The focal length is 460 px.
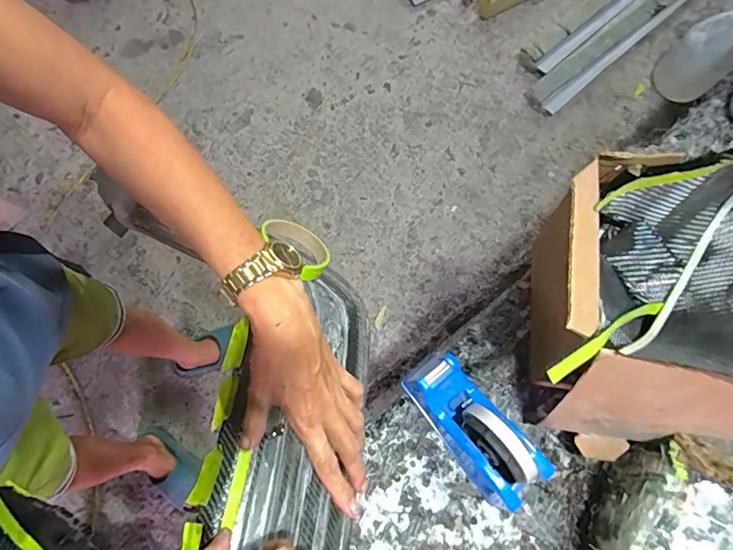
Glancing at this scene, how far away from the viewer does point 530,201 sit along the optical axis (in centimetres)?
141.8

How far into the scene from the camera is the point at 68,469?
0.759 meters

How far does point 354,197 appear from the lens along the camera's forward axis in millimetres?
1419

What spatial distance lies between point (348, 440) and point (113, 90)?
33.4 centimetres

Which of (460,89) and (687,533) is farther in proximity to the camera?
(460,89)

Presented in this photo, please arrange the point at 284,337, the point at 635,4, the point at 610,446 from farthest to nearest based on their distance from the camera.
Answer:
the point at 635,4, the point at 610,446, the point at 284,337

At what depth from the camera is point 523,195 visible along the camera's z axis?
1424 mm

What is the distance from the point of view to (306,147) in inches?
57.77

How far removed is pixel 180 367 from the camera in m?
1.241

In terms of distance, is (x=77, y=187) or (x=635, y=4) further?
(x=635, y=4)

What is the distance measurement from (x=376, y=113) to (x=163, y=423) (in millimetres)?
1127

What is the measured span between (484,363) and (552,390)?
0.267 ft

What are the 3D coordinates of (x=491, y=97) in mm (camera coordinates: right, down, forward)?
(412, -591, 1524)

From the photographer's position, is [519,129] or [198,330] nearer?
[198,330]

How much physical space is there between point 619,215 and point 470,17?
1481mm

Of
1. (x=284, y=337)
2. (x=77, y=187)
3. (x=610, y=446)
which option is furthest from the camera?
(x=77, y=187)

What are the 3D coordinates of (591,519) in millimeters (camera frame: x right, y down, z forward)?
(233, 254, 489)

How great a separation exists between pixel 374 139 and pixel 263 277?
3.996 feet

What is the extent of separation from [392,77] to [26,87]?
138.8 centimetres

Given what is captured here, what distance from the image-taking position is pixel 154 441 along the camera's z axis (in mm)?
1160

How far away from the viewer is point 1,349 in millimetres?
485

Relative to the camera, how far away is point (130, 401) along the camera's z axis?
4.068 feet

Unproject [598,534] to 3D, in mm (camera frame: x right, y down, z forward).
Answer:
(229, 256, 467)
